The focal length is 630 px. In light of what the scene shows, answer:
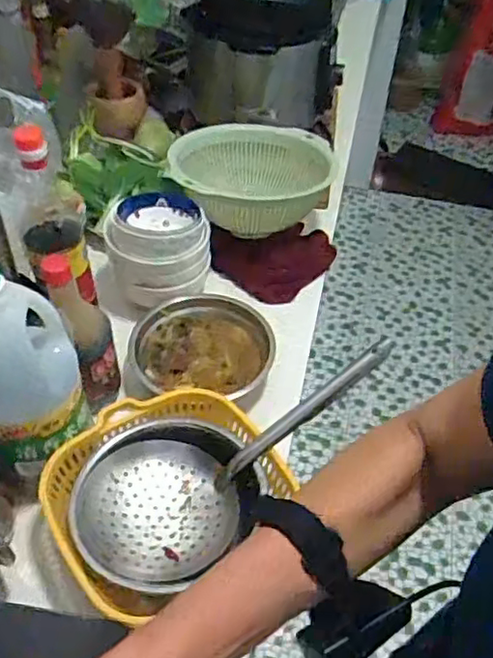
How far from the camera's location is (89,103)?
119.6 centimetres

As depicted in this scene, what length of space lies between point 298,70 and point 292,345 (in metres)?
0.564

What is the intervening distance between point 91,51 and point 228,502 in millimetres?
921

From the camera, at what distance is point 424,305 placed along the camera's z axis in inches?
94.59

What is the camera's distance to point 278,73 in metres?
1.225

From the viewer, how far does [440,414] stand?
0.391m

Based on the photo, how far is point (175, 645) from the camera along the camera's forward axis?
315mm

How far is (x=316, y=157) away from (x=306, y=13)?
250 millimetres

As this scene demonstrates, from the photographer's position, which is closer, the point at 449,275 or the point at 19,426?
the point at 19,426

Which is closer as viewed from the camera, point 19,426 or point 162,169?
point 19,426

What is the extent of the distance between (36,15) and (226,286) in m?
0.562

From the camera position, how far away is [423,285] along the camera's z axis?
2495 mm

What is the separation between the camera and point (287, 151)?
1.137 m

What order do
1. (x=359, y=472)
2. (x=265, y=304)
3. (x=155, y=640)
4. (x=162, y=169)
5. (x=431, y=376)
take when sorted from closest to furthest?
1. (x=155, y=640)
2. (x=359, y=472)
3. (x=265, y=304)
4. (x=162, y=169)
5. (x=431, y=376)

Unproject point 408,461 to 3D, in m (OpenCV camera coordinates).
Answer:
(0.101, 0.082, 0.387)

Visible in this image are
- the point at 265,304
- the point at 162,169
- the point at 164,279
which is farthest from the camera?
the point at 162,169

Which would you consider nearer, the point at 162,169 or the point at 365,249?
the point at 162,169

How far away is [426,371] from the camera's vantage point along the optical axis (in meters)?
2.157

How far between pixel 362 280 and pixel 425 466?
2.143m

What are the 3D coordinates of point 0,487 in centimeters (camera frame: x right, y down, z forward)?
(-27.1, 17.5, 70.5)

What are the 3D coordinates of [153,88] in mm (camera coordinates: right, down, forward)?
(-192, -498, 1363)

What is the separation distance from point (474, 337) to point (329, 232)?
1.401 meters

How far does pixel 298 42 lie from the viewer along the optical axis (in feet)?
3.776
